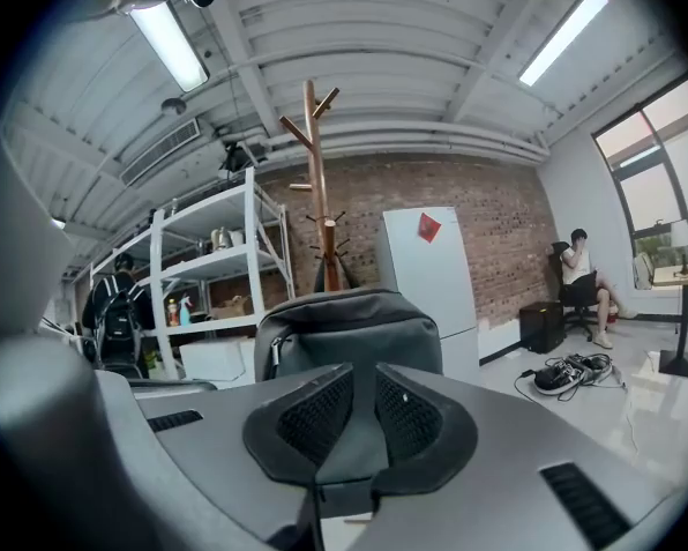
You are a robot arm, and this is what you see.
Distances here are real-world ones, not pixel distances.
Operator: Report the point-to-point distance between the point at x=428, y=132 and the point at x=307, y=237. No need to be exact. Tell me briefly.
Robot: 1.7 m or so.
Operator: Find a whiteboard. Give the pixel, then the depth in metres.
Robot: I can't see the whiteboard here.
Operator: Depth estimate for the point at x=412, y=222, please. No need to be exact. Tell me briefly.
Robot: The depth is 1.0 m.
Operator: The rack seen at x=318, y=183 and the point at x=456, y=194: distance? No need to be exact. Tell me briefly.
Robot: I get 1.9 m.
